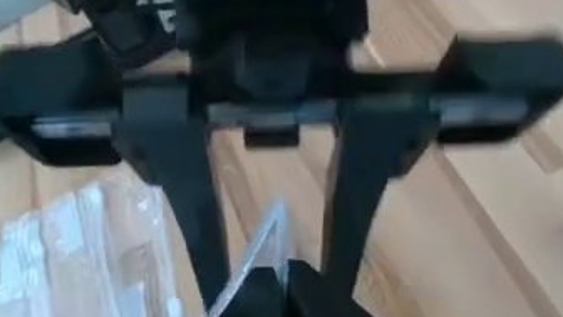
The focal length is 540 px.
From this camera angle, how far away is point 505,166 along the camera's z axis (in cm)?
36.8

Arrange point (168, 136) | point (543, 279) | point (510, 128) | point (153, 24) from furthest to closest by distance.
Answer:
point (153, 24)
point (543, 279)
point (510, 128)
point (168, 136)

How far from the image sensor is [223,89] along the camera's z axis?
0.179 metres

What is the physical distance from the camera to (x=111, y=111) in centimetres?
16.9

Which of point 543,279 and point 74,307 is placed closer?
point 543,279

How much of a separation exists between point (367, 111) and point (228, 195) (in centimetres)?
26.3

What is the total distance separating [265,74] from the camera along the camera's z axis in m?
0.174

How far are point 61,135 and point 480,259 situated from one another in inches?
10.14

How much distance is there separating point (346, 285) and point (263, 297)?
88mm

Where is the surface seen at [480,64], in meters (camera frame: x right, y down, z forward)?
(0.057, -0.027, 0.166)

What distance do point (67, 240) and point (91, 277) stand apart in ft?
0.151

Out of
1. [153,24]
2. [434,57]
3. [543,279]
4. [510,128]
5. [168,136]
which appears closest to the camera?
[168,136]

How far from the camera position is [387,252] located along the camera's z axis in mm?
355

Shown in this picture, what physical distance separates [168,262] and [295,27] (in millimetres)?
269

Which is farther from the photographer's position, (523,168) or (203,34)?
(523,168)

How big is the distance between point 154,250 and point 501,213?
0.786 ft

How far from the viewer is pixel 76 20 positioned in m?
0.598

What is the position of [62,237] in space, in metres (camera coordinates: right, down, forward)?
(-0.182, 0.065, 0.432)

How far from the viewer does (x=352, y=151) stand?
168 mm

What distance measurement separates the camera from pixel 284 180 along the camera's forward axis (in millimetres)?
408

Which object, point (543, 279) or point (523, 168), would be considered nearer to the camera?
point (543, 279)

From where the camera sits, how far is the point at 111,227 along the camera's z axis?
0.424 m

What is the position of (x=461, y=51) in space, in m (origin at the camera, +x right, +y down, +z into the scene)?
(0.052, -0.031, 0.169)
